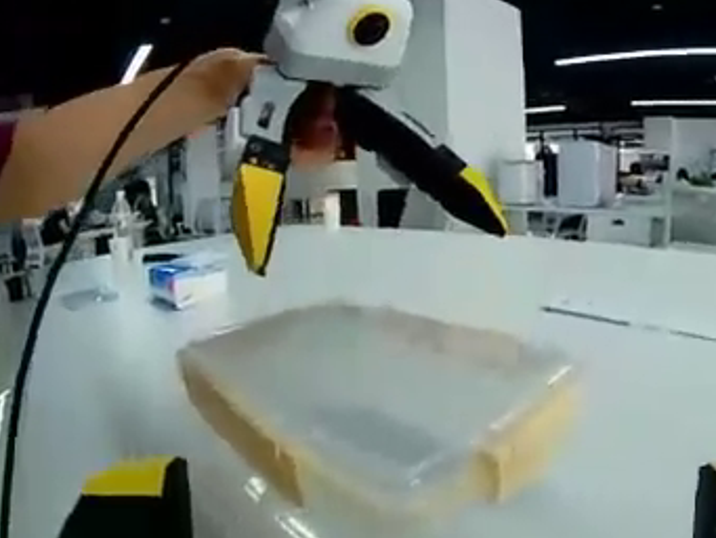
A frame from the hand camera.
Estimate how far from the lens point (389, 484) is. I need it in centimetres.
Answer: Around 12.4cm.
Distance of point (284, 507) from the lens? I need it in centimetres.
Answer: It's about 22.2cm away.
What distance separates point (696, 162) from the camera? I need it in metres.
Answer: 4.976m from the camera.
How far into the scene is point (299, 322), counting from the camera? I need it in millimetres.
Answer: That's 285mm.
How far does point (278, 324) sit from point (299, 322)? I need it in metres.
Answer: Around 0.014m.
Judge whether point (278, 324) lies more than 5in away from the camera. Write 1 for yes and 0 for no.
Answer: 1
